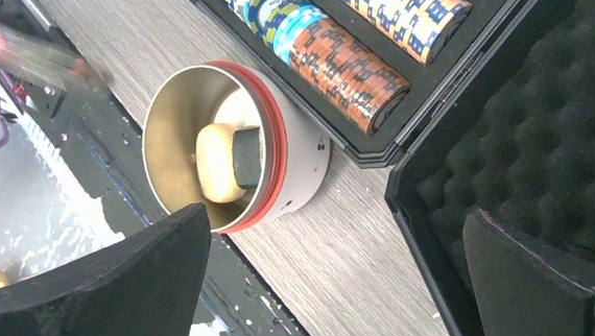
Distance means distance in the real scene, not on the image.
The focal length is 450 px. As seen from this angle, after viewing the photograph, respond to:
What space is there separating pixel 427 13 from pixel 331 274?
20.8 centimetres

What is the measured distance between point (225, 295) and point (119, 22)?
0.284m

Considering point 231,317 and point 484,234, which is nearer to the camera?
point 484,234

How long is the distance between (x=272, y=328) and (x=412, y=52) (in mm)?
259

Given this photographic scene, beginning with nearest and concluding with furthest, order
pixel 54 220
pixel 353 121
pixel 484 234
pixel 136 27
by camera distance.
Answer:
1. pixel 484 234
2. pixel 353 121
3. pixel 136 27
4. pixel 54 220

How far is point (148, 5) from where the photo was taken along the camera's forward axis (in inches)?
17.13

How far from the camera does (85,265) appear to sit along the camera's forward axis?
0.098 meters

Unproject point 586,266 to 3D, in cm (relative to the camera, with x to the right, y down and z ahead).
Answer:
(6.0, 2.1, 8.8)

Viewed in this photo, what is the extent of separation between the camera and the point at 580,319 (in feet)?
0.237

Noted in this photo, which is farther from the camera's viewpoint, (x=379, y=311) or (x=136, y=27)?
(x=136, y=27)

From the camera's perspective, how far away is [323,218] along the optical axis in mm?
348

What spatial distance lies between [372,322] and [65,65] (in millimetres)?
409

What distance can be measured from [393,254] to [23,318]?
275 millimetres

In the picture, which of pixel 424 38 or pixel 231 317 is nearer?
pixel 424 38

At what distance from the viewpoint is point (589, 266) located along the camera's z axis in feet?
0.290

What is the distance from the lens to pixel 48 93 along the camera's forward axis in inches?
20.84

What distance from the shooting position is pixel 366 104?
0.818 ft

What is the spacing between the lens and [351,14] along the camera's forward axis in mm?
262

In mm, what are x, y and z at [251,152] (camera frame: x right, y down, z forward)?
(-30, -10, 306)

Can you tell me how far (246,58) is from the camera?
0.375 m

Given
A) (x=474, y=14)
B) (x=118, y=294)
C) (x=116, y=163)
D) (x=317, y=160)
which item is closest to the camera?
(x=118, y=294)

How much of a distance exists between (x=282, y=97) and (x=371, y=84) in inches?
2.54

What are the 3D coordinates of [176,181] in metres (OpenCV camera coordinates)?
(-0.088, 0.010, 0.346)
